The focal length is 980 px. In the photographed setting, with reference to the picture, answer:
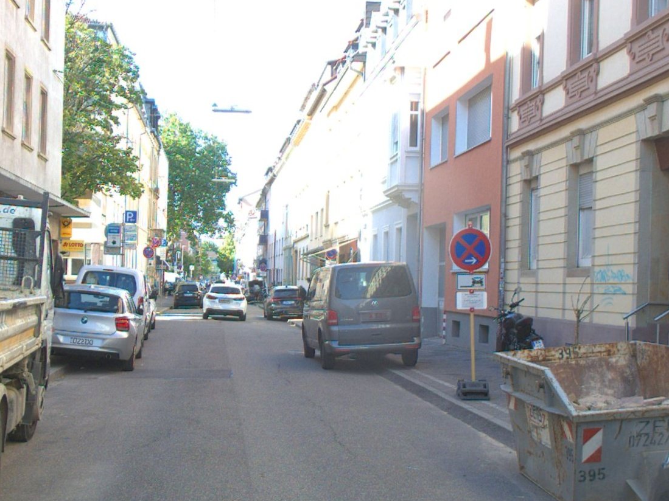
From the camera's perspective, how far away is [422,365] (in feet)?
62.1

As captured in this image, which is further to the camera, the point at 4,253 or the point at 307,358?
the point at 307,358

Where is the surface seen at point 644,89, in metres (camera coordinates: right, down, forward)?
(4.46, -2.20, 14.62)

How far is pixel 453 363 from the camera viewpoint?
1951 cm

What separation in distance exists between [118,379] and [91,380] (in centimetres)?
44

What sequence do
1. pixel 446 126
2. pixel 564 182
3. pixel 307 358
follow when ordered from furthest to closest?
pixel 446 126 > pixel 307 358 > pixel 564 182

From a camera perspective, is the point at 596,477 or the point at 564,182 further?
the point at 564,182

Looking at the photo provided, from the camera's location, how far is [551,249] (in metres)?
18.5

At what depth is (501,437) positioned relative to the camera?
10.9m

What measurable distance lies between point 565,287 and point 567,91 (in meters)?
3.30

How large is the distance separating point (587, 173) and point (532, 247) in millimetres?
3101

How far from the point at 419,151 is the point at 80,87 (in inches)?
742

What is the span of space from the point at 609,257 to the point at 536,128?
159 inches

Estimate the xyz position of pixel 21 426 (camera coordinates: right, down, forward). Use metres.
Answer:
(-2.64, 1.42, 8.10)

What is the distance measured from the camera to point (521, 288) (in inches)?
777

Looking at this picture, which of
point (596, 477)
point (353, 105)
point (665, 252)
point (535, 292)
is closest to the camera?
point (596, 477)

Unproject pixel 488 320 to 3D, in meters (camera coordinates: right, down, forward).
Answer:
(3.42, 1.49, 22.19)

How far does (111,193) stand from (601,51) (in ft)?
108

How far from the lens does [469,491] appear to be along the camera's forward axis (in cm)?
776

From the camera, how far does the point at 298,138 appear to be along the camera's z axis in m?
73.2

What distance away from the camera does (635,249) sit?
14.7 m

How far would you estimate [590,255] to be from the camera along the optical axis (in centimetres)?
1715

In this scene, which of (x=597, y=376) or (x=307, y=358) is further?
(x=307, y=358)
